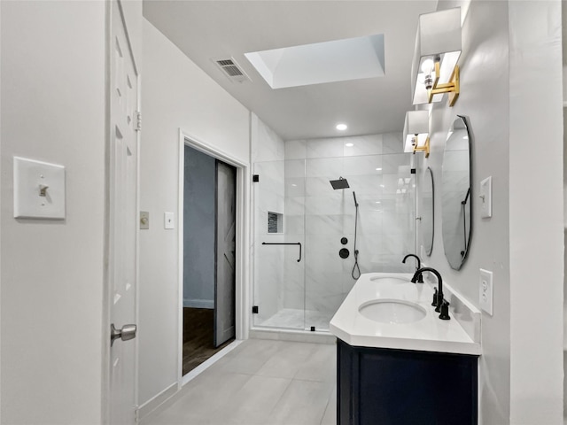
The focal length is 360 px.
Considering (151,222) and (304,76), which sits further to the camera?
(304,76)

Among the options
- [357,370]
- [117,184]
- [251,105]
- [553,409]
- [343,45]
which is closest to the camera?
[553,409]

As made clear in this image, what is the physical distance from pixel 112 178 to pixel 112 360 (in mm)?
493

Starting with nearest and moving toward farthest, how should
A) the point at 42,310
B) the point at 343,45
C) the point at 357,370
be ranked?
the point at 42,310
the point at 357,370
the point at 343,45

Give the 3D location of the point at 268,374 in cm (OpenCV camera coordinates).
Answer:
(-12, 135, 296)

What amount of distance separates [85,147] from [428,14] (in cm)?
138

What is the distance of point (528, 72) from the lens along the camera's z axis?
2.91 feet

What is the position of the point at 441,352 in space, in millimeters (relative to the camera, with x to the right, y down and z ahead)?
(557, 494, 1258)

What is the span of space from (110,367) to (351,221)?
3531 millimetres

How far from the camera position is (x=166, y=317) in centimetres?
254

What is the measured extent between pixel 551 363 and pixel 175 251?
2.31 metres

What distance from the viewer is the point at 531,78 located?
0.88 meters

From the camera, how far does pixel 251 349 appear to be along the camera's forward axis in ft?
12.0

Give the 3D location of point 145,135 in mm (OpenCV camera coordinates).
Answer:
(-891, -501, 2311)

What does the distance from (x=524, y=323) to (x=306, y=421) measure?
1.74m

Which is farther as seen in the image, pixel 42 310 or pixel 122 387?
pixel 122 387

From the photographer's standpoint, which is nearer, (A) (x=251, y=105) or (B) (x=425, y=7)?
(B) (x=425, y=7)

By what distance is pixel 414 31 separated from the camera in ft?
8.04

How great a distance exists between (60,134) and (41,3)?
0.67ft

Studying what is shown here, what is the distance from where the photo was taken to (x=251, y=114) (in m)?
4.11

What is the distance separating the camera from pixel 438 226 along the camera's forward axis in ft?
7.48

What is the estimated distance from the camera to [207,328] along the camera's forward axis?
14.4ft

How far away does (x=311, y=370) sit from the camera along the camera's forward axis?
121 inches
